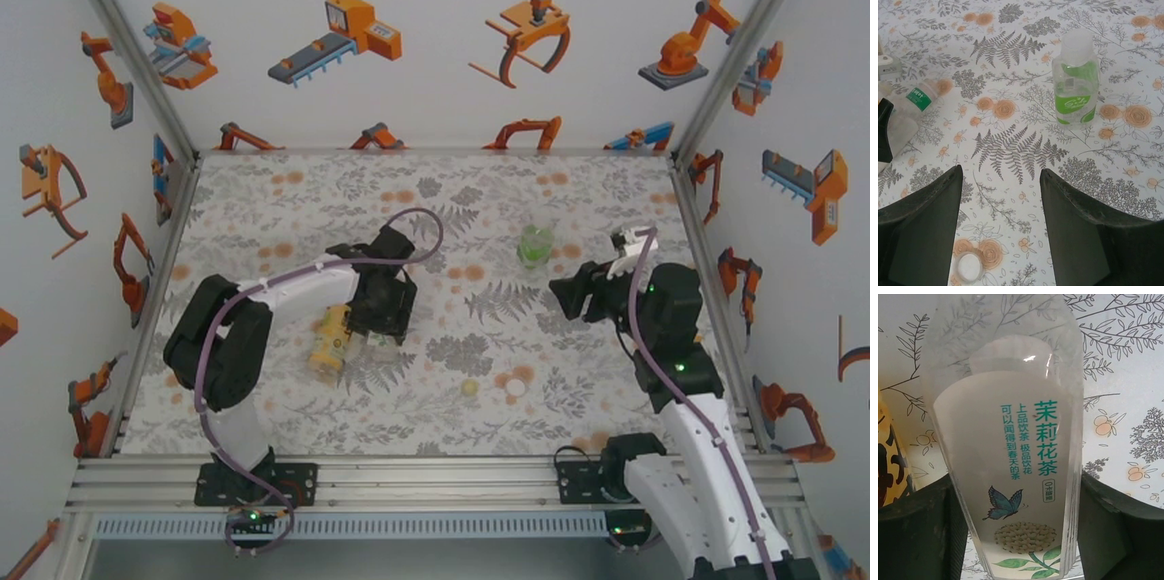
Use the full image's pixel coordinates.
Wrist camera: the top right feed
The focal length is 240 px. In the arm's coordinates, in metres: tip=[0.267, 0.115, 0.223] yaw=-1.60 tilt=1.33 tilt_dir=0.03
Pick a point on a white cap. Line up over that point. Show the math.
White cap: pixel (968, 266)
Where the gripper would land: (1037, 218)
Gap right in the image ≈ -0.100 m
Gap up in the image ≈ -0.063 m
Image right, in the arm's axes = (cos(yaw), sin(yaw)) = (cos(-1.60), sin(-1.60)) = (-0.029, -1.000)
Image up, in the arm's axes = (-sin(yaw), cos(yaw)) = (1.000, -0.029)
Move = gap right × image right + gap up × image up = -0.100 × (-0.029, -1.000) + (-0.063) × (1.000, -0.029) = (-0.060, 0.102) m
New position = tip + move = (0.267, 0.115) + (-0.060, 0.102) = (0.207, 0.217) m
Distance to move = √((-0.060)² + 0.102²) = 0.118 m
Lined up before the move (within 0.02 m)? 0.118 ≥ 0.02, so no
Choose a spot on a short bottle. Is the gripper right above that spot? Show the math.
Short bottle: pixel (1076, 89)
Where the gripper would land: (1037, 218)
Gap right in the image ≈ 0.067 m
Gap up in the image ≈ 0.132 m
Image right, in the arm's axes = (cos(yaw), sin(yaw)) = (cos(-1.60), sin(-1.60)) = (-0.029, -1.000)
Image up, in the arm's axes = (-sin(yaw), cos(yaw)) = (1.000, -0.029)
Move = gap right × image right + gap up × image up = 0.067 × (-0.029, -1.000) + 0.132 × (1.000, -0.029) = (0.130, -0.071) m
New position = tip + move = (0.267, 0.115) + (0.130, -0.071) = (0.397, 0.044) m
Distance to move = √(0.130² + (-0.071)²) = 0.148 m
Lined up (within 0.02 m)? 0.148 ≥ 0.02, so no
